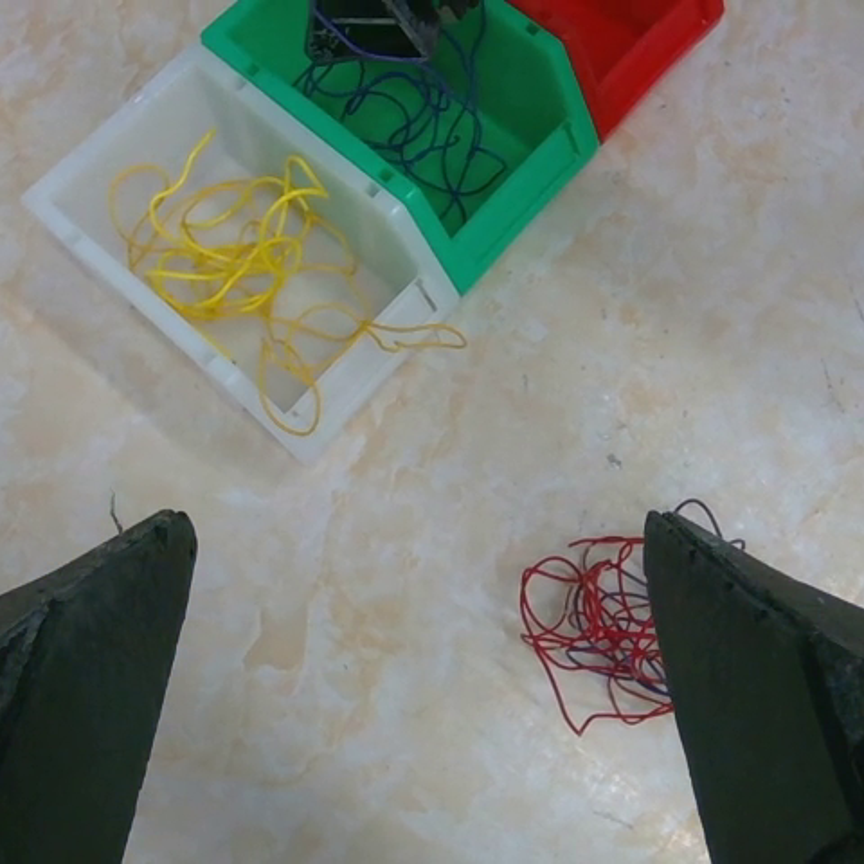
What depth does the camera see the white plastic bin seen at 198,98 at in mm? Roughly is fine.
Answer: 400 millimeters
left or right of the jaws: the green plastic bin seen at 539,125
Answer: Right
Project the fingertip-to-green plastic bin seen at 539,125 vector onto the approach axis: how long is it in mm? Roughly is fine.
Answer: 333 millimeters
